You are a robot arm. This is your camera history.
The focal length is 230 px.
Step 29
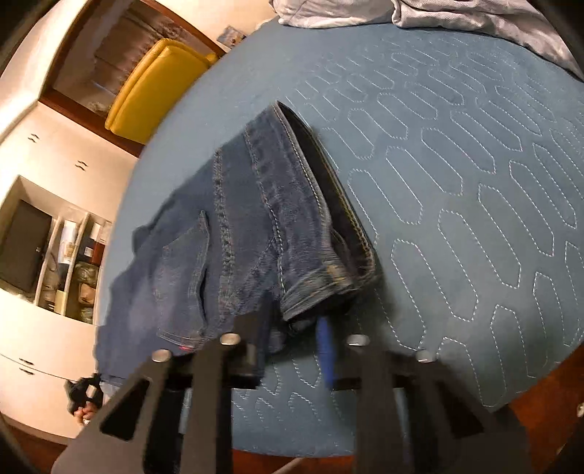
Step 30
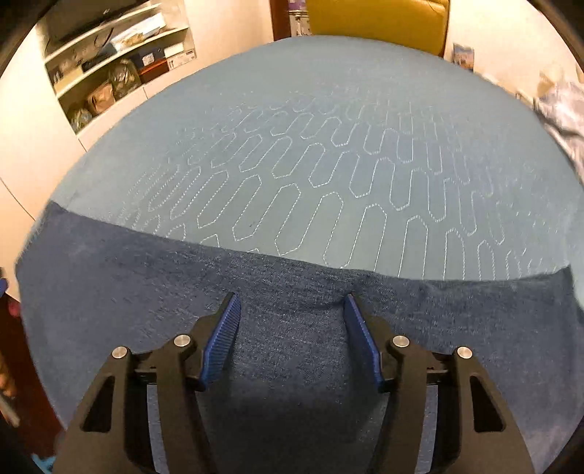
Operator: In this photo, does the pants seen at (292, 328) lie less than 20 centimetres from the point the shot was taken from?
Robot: yes
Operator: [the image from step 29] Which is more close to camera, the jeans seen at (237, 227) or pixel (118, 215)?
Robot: the jeans seen at (237, 227)
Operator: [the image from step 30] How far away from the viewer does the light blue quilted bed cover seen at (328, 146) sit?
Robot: about 18.3 centimetres
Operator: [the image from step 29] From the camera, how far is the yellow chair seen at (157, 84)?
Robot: about 102.2 centimetres
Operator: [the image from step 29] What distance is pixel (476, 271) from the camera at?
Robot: about 11.4 centimetres
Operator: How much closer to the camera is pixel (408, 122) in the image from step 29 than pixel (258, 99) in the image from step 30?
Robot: 7.4 centimetres
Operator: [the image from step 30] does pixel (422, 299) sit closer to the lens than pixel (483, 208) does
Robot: yes
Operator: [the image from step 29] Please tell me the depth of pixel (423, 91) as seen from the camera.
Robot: about 17.8 centimetres
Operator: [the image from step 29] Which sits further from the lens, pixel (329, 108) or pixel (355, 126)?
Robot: pixel (329, 108)
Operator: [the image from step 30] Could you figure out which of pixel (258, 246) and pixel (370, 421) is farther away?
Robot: pixel (258, 246)
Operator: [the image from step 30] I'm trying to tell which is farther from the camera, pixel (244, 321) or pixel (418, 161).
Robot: pixel (418, 161)
